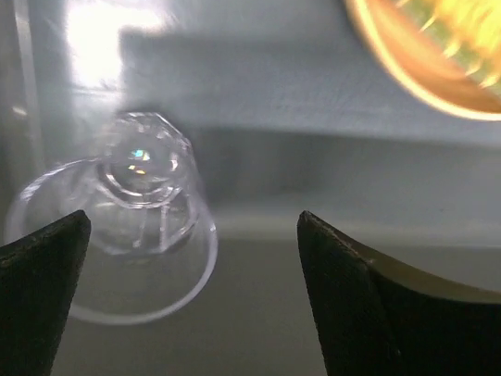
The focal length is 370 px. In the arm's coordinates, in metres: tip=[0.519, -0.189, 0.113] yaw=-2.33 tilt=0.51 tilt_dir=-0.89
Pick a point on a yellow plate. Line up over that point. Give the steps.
Yellow plate: at (406, 53)
Where the gripper would land: (186, 151)
Gap right in the picture ≈ 0.106 m
Gap up in the picture ≈ 0.062 m
Picture right, in the arm's axes = (cos(yaw), sin(yaw)) = (cos(-2.33), sin(-2.33)) = (-0.688, -0.725)
Picture up, in the arm's axes = (-sin(yaw), cos(yaw)) = (0.725, -0.688)
Move = gap right × picture right + gap up × picture up = 0.106 × (-0.688, -0.725) + 0.062 × (0.725, -0.688) = (-0.028, -0.120) m
Goal = tip + move = (0.519, -0.189) + (-0.028, -0.120) = (0.491, -0.309) m
Distance to move = √((-0.028)² + (-0.120)²) = 0.123 m
Already lined up (within 0.02 m)? 0.123 ≥ 0.02, so no
